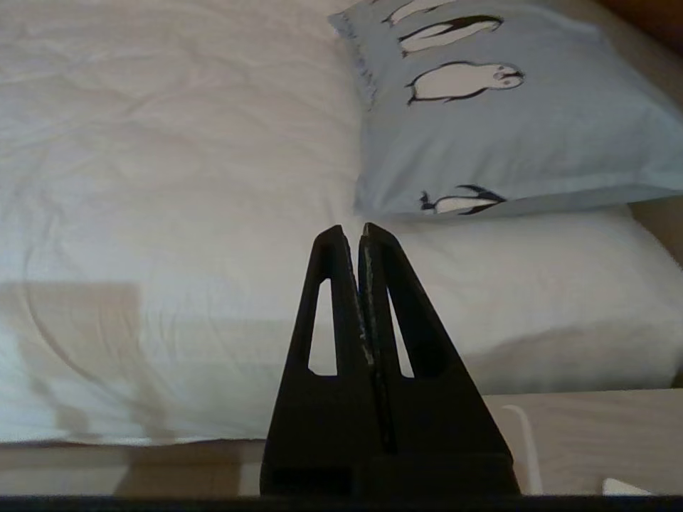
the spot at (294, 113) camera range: 66.6 cm
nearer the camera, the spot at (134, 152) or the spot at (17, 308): The spot at (17, 308)
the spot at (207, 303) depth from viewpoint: 45.3 cm
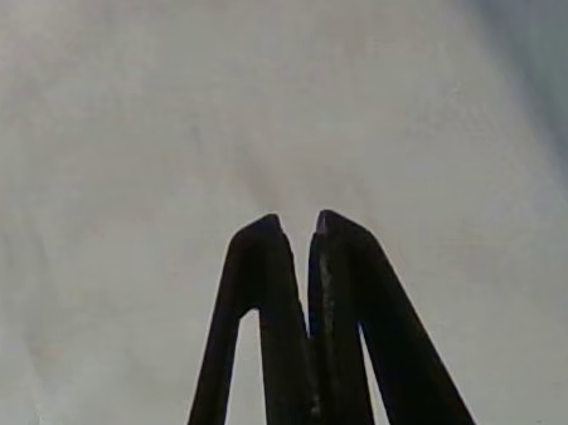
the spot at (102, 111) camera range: 102.0 cm
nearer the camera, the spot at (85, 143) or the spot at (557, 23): The spot at (557, 23)
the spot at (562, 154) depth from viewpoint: 61.6 cm
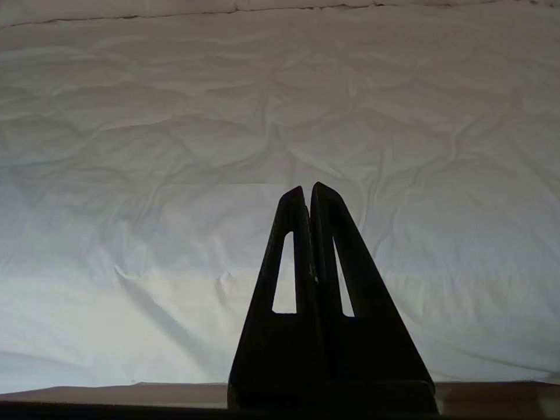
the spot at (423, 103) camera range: 69.1 cm
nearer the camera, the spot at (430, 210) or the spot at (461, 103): The spot at (430, 210)
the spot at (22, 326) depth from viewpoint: 51.0 cm
